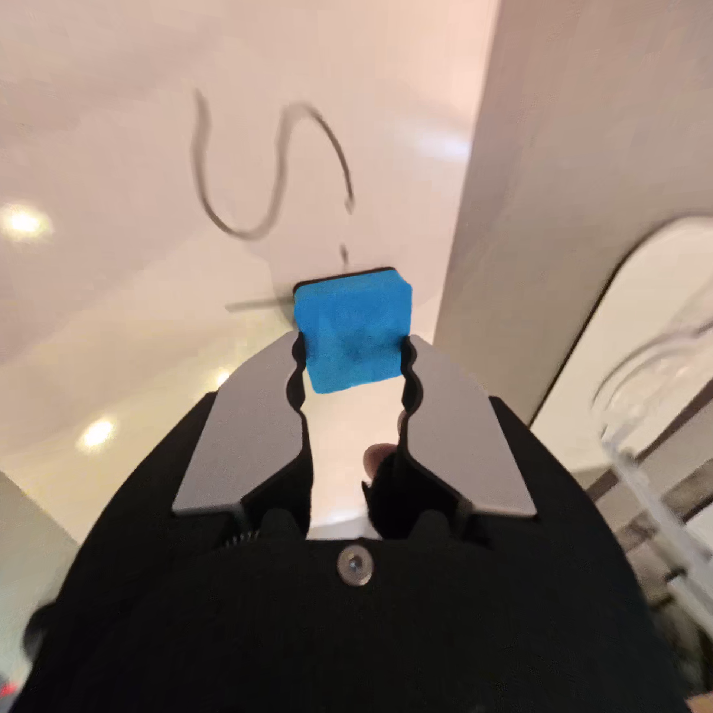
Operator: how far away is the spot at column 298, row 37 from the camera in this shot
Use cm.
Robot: 9.1 cm.
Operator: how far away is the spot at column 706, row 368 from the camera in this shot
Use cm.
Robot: 24.4 cm.
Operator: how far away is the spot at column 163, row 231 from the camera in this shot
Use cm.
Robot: 11.2 cm.
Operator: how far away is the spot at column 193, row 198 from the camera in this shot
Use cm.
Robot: 10.8 cm.
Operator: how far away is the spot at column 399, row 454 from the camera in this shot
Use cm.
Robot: 7.8 cm.
